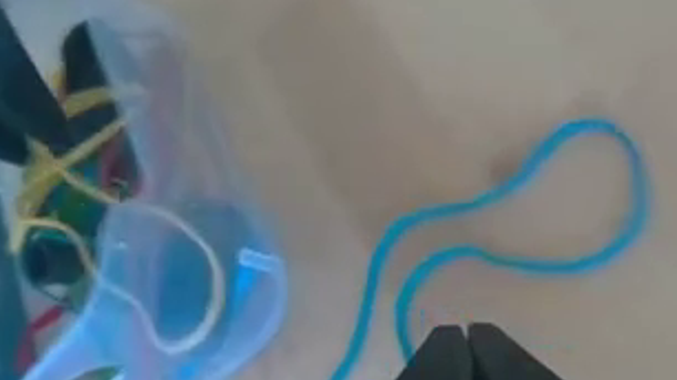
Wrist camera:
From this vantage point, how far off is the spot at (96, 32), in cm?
around 27.4 cm
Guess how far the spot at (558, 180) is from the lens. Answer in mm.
around 201 mm
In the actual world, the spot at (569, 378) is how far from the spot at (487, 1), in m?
around 0.122 m
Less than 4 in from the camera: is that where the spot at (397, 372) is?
no
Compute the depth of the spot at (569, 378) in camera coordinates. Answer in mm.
around 184 mm
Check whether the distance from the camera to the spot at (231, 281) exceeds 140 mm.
yes
